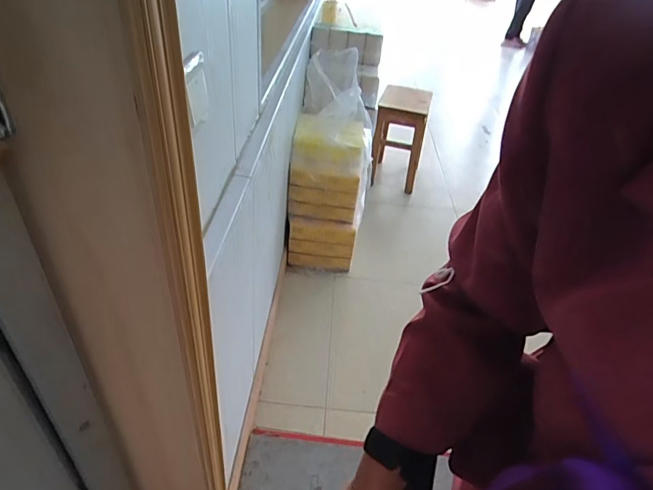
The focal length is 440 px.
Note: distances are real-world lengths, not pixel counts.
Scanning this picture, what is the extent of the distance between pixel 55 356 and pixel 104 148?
0.880 feet

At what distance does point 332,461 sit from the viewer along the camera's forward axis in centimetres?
121.1

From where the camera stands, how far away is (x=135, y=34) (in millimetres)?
340

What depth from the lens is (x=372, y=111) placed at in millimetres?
1931

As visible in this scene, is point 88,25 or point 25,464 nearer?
point 88,25

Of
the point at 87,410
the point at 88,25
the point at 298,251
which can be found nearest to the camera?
the point at 88,25

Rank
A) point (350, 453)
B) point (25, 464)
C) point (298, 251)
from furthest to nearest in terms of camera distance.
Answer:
1. point (298, 251)
2. point (350, 453)
3. point (25, 464)

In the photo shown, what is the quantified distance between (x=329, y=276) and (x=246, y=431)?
781 millimetres

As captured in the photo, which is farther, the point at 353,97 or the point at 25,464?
the point at 353,97

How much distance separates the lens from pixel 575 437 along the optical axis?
257 mm

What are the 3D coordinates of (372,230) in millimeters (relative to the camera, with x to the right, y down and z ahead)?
(229, -73, 2195)

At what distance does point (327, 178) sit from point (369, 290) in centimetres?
52.9

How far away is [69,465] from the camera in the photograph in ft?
1.924

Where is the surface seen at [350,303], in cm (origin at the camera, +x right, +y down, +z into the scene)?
(10.1, 24.2, 185.4)

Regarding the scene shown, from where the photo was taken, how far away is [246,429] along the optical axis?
49.79 inches

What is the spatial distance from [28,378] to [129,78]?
0.340 m

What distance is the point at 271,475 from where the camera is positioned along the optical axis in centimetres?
117.1

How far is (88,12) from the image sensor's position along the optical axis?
0.334 m

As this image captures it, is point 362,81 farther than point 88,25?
Yes

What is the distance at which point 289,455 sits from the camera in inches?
48.01

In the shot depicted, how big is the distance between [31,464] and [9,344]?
168mm

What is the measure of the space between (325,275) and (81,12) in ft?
5.203

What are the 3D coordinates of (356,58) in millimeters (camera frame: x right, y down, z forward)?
(127, -792, 1886)
